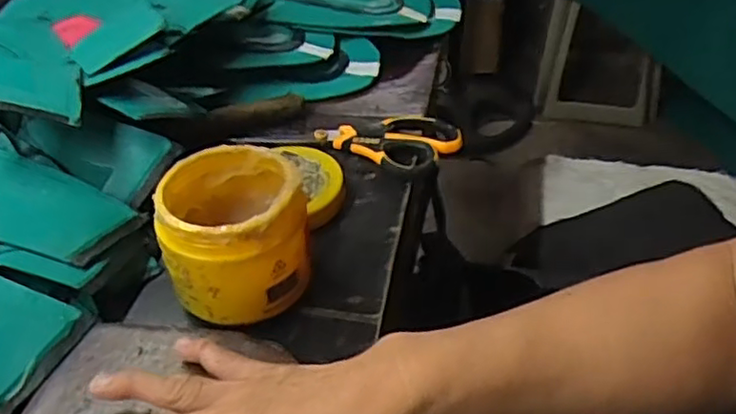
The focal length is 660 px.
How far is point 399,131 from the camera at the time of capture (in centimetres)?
59.1

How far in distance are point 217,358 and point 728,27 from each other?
5.673 ft

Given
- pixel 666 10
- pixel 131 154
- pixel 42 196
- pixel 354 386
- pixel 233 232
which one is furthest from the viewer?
pixel 666 10

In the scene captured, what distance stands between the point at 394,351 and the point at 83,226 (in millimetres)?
251

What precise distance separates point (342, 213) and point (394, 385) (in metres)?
0.229

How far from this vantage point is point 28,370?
15.14 inches

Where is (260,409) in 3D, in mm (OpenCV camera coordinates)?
(-51, 97, 317)

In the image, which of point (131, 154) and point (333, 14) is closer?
point (131, 154)

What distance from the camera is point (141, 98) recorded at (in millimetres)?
541

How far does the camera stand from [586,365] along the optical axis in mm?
321

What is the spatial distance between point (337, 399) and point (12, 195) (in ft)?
0.948

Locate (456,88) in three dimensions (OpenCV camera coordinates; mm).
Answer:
(267, -359, 2002)

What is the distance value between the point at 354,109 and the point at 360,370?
0.362 meters

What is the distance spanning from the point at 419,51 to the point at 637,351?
0.491 meters

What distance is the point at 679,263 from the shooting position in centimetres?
35.3

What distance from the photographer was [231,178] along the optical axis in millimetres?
455

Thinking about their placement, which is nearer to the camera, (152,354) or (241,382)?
(241,382)

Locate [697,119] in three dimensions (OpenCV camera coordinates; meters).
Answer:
(0.886, -0.235, 1.780)

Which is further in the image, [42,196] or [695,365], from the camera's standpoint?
[42,196]

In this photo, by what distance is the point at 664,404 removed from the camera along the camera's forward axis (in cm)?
32.3

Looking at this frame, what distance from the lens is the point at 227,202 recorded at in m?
0.461

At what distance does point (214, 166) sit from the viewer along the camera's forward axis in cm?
44.7

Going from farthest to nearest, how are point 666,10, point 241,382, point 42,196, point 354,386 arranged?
point 666,10 → point 42,196 → point 241,382 → point 354,386
